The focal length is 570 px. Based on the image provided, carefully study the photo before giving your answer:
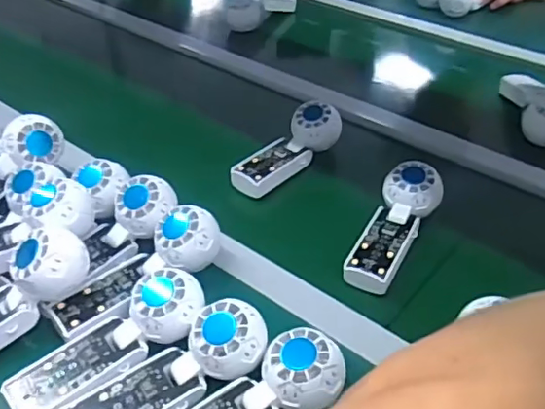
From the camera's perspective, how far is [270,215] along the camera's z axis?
2.206 feet

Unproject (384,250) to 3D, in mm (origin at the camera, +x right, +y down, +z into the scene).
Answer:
(113, 46, 572)

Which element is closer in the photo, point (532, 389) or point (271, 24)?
point (532, 389)

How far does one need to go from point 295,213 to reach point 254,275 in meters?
0.136

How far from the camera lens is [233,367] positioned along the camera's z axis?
445 mm

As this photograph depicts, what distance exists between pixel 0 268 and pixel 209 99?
121.8 centimetres

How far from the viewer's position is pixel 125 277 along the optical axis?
0.536 metres

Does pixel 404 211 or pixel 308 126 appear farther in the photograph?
pixel 308 126

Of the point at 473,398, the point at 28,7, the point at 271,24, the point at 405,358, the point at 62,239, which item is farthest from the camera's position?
the point at 28,7

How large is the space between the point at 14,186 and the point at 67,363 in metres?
0.220

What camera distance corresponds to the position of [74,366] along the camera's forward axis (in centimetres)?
46.1

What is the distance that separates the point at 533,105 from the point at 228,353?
1.801 ft

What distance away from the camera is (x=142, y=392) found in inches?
17.48

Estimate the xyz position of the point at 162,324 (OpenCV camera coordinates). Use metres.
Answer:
(-0.091, 0.100, 0.471)

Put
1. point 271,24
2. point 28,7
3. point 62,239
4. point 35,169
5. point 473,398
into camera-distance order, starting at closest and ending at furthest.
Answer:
point 473,398
point 62,239
point 35,169
point 271,24
point 28,7

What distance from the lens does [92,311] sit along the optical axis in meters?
0.506

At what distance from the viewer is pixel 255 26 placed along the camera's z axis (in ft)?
3.487

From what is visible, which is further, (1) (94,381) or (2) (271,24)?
(2) (271,24)

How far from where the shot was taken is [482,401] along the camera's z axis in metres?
0.265

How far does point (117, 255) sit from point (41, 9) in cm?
134.3

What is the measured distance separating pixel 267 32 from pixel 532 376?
914 mm

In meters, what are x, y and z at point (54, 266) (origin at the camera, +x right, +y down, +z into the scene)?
(-0.183, 0.052, 0.476)

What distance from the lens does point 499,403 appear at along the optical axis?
10.83 inches
